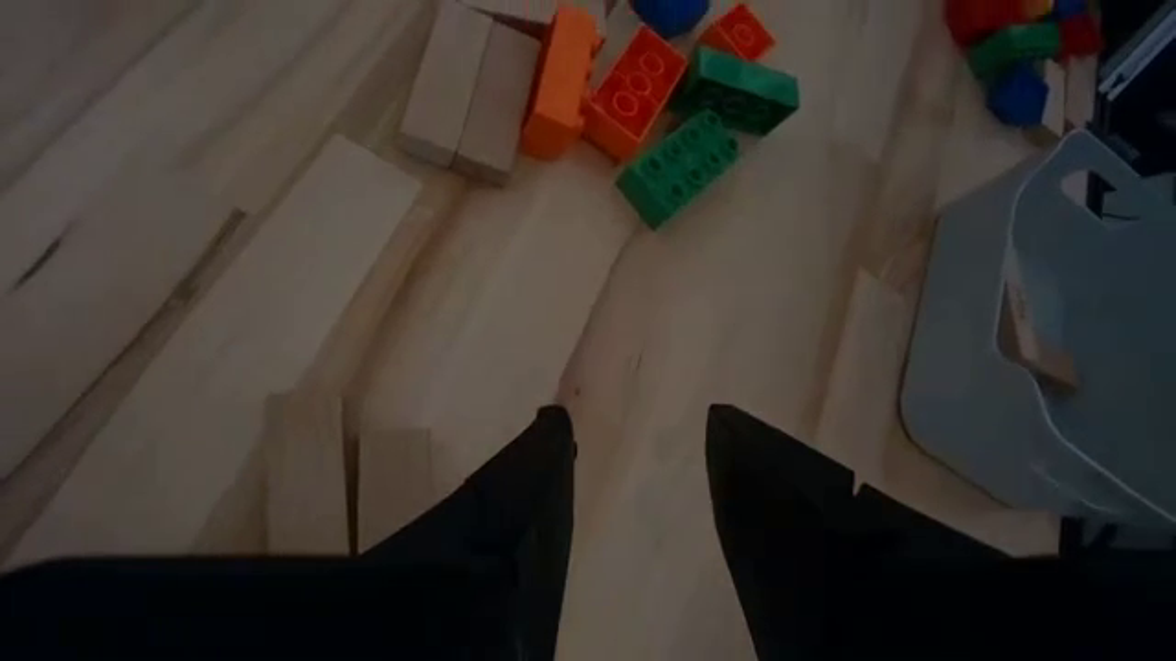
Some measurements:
I need the actual distance from the tan wooden block at 487,149 to the green brick at 680,166, not the on-screen one.
Estimated: 9.7 cm.

What width must the gripper clear to close on the tan wooden block at 487,149?
Best guess: 2.3 cm.

Would the green brick at 680,166 make it through a 2 cm-wide passage?
no

